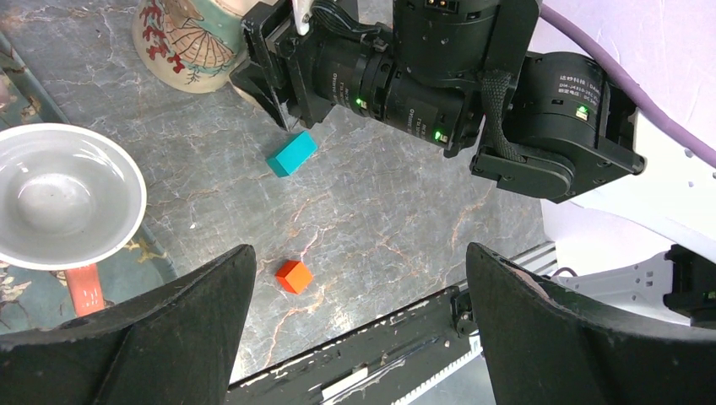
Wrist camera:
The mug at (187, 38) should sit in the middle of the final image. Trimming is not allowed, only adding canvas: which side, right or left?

left

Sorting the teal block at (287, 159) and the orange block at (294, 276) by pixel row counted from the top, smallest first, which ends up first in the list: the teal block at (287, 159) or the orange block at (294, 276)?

the teal block

